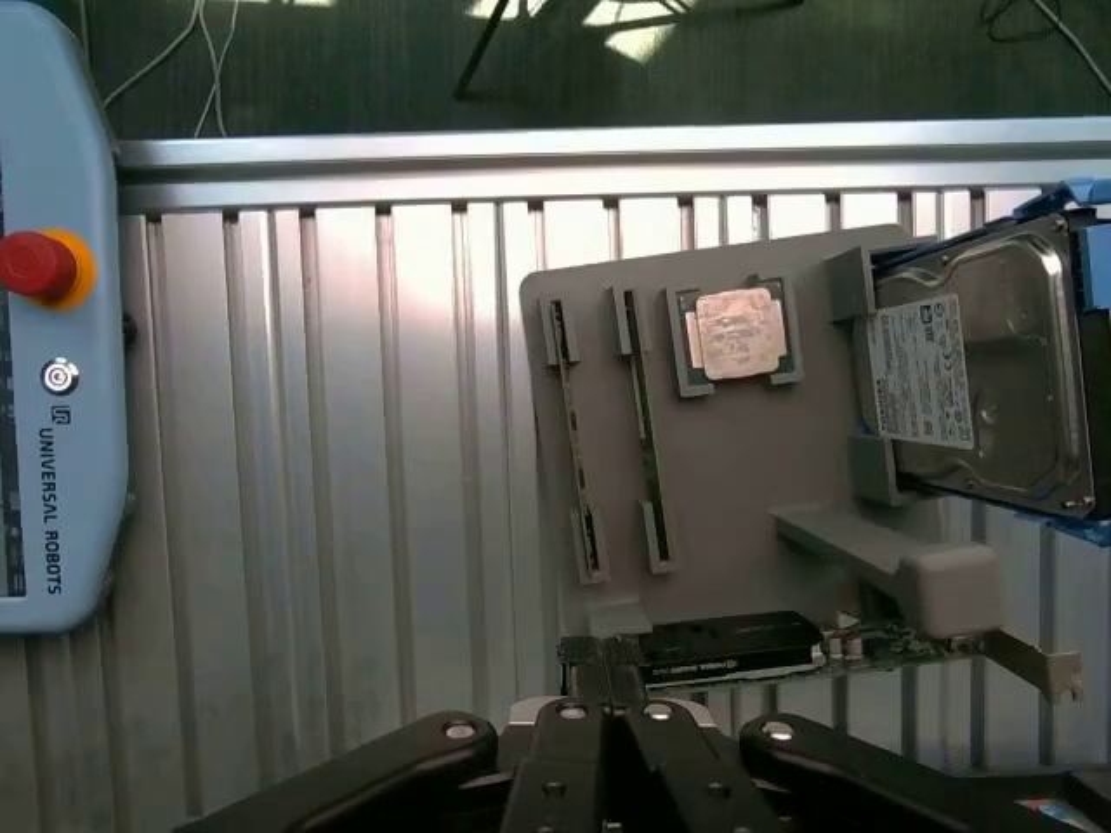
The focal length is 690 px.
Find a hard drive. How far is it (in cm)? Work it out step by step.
Position in the image: (978, 342)
Opposite edges: (971, 239), (998, 500)
Size in the image = √((998 − 971)² + (500 − 239)²) = 262 px
Physical size ≈ 10.1 cm
Distance = focal length × physical size ÷ size in the image = 690 × 10.1 ÷ 262 = 26.6 cm
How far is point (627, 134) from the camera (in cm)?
36.1
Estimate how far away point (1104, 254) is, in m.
0.209
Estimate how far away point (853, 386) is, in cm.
36.2
